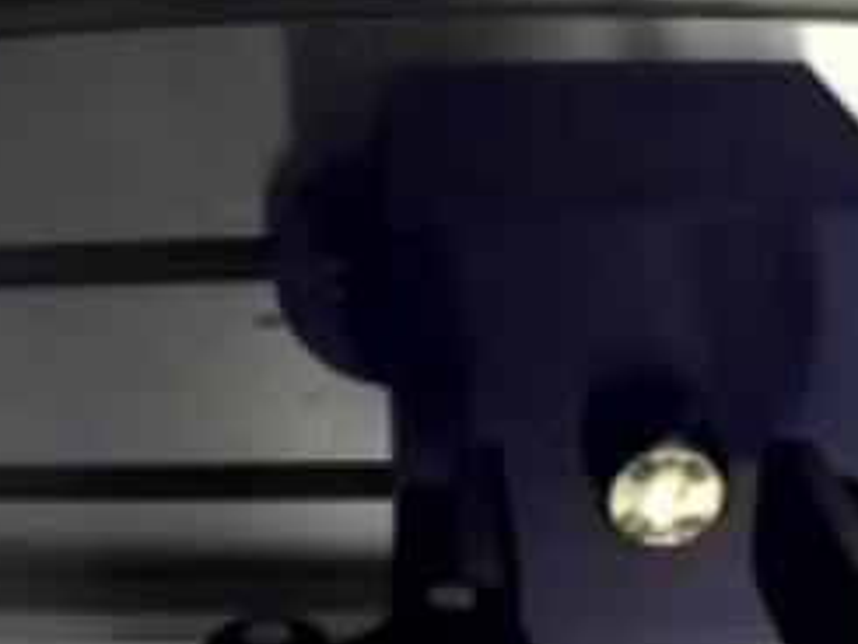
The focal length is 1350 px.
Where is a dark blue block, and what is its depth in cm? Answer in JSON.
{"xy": [656, 218], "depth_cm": 16.9}
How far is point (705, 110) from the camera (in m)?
0.205
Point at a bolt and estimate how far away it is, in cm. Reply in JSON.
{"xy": [663, 491], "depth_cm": 17.8}
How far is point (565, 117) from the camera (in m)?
0.202
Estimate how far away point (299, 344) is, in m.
0.258
